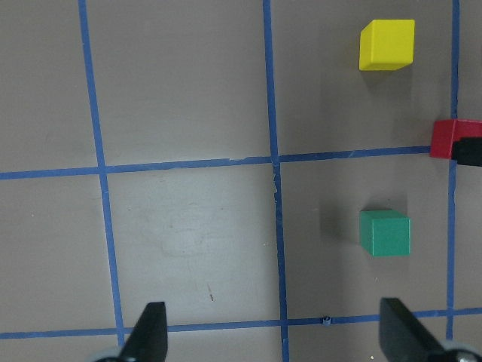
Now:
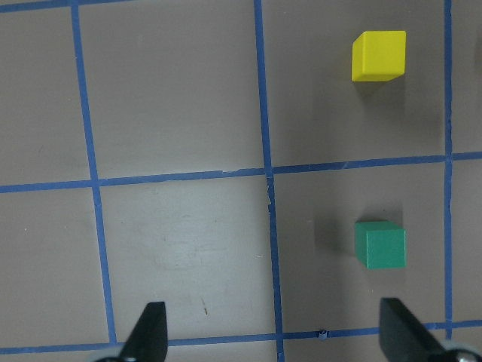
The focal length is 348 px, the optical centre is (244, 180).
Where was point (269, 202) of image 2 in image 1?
[276, 190]
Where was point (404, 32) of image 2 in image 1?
[412, 21]
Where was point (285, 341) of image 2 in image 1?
[289, 327]
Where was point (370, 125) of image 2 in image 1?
[377, 114]
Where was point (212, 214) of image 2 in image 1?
[219, 202]
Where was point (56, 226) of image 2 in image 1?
[63, 213]
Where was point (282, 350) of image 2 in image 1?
[287, 336]
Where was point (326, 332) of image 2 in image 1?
[330, 319]
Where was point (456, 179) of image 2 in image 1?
[460, 168]
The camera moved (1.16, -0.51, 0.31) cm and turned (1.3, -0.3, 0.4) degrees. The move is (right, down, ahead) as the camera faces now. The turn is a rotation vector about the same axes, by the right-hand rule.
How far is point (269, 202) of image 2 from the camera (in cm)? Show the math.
Same point in image 1: (276, 190)
Lens distortion: small
With the camera's turn undone = (276, 190) rotated by (-1.3, 0.3, -0.4) degrees = (278, 198)
Disparity in x = 278 - 269 = 9 px, too small to triangulate
Estimated depth ≈ 48.3 cm
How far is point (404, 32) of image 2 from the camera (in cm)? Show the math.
Same point in image 1: (412, 21)
Lens distortion: small
With the camera's turn undone = (412, 21) rotated by (-1.3, 0.3, -0.4) degrees = (411, 29)
Disparity in x = 411 - 404 = 7 px, too small to triangulate
Estimated depth ≈ 40.7 cm
